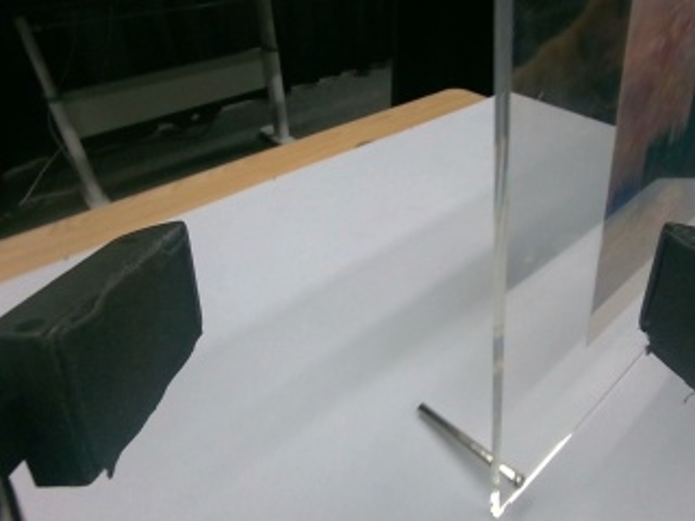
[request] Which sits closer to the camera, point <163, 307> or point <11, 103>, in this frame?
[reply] Point <163, 307>.
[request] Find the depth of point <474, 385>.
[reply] 28.9 centimetres.
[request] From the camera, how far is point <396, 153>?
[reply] 54.4 centimetres.
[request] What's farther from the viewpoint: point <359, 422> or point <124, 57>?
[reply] Point <124, 57>.
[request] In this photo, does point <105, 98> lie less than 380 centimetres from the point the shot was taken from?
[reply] Yes.
